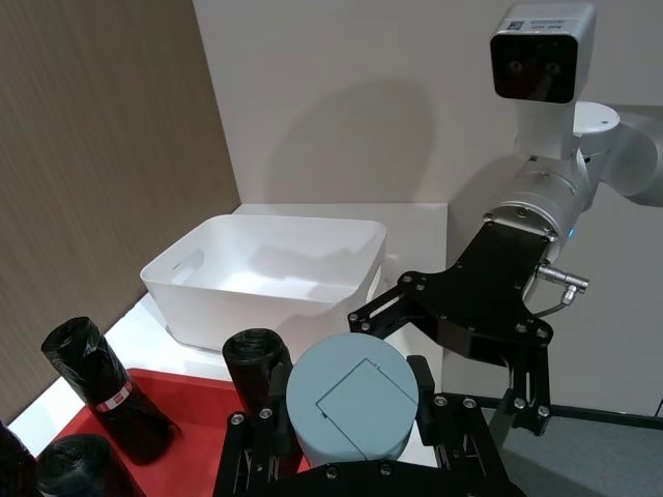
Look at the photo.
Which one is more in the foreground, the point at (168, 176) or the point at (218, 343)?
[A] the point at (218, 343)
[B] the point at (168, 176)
A
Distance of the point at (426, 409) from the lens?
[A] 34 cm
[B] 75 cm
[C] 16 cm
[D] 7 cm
C
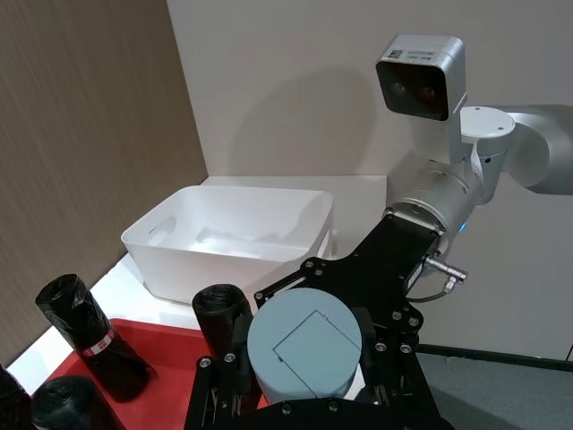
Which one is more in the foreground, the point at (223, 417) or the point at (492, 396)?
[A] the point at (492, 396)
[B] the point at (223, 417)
B
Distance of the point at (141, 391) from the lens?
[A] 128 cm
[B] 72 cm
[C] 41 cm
C
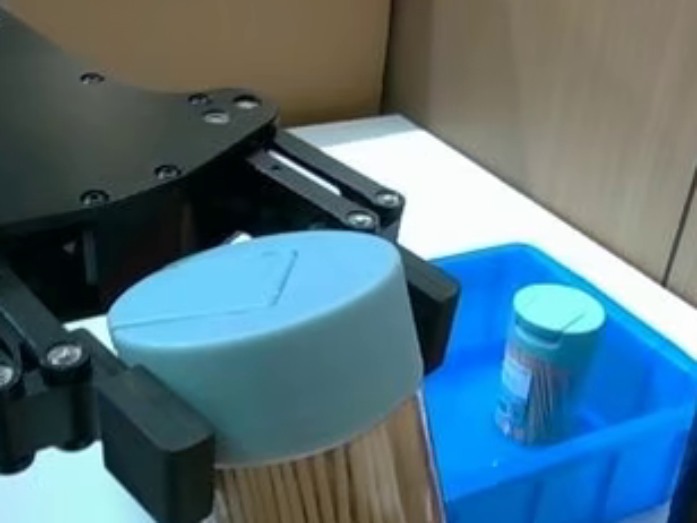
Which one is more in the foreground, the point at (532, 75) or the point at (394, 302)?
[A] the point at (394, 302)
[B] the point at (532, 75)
A
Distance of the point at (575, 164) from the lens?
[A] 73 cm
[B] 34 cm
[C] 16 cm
A
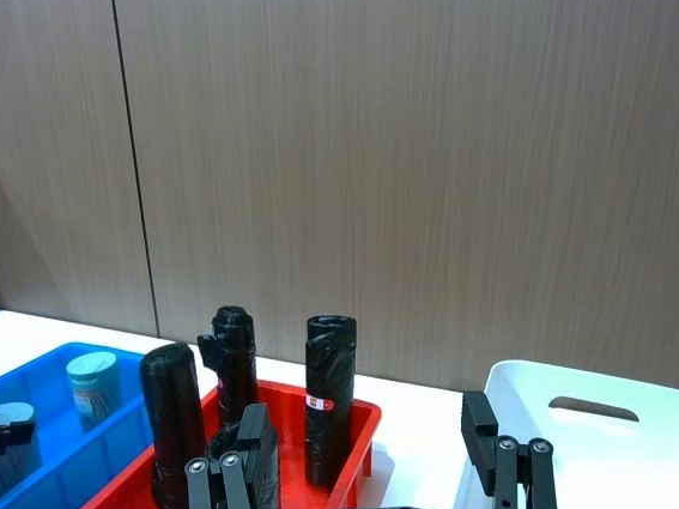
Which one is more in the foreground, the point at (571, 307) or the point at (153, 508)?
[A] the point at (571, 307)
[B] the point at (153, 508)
B
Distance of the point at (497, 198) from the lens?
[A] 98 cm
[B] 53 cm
B
